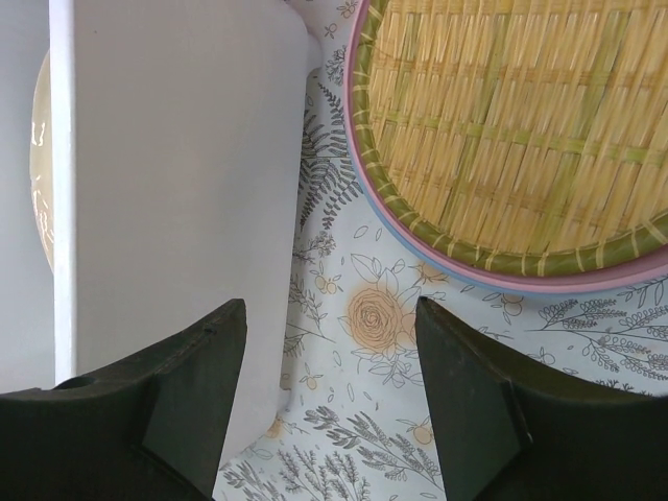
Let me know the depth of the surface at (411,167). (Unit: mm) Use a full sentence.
Relative to the camera, the surface at (411,167) sits at a depth of 218 mm.

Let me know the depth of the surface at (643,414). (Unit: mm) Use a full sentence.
Relative to the camera, the surface at (643,414) sits at a depth of 43 mm.

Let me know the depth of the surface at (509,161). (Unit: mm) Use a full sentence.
Relative to the camera, the surface at (509,161) sits at a depth of 191 mm.

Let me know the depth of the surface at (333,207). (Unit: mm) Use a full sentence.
Relative to the camera, the surface at (333,207) sits at a depth of 280 mm.

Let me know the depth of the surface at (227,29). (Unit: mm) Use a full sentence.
Relative to the camera, the surface at (227,29) sits at a depth of 192 mm.

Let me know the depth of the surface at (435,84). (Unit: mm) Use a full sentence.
Relative to the camera, the surface at (435,84) sits at a depth of 207 mm.

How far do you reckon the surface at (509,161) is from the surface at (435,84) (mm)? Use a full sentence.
In the real scene, the surface at (509,161) and the surface at (435,84) are separated by 55 mm, point to point.

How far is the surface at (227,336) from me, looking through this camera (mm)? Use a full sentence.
The depth at the surface at (227,336) is 120 mm.

